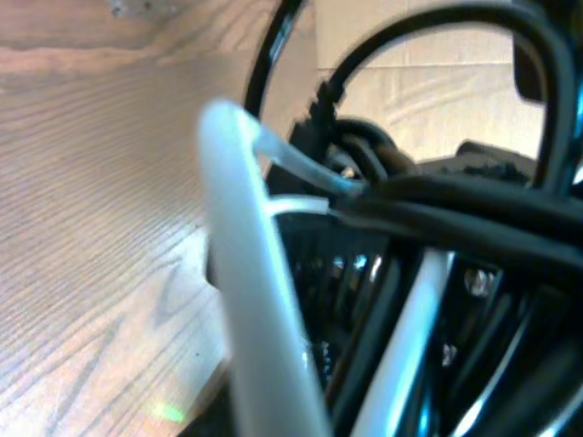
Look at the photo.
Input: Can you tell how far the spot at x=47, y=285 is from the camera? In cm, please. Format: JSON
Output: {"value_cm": 25.5}
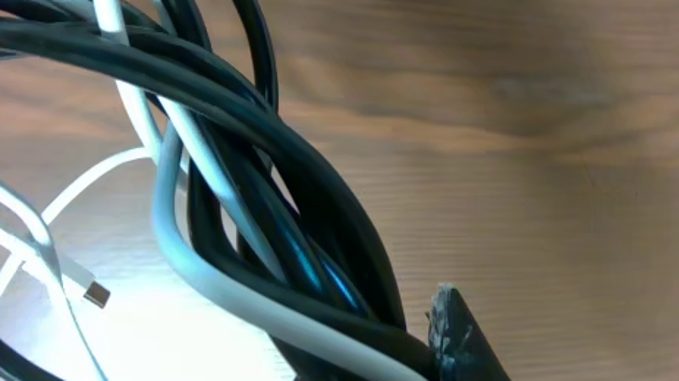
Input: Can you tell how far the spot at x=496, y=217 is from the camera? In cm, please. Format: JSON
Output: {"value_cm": 29.1}
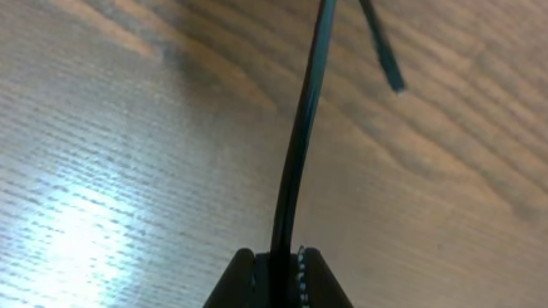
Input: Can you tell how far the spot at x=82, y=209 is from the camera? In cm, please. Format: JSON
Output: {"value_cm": 19.1}
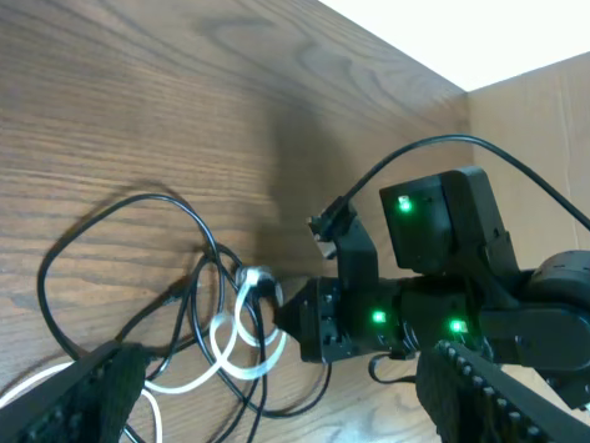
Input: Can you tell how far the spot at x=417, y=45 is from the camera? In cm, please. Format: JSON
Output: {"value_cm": 68.3}
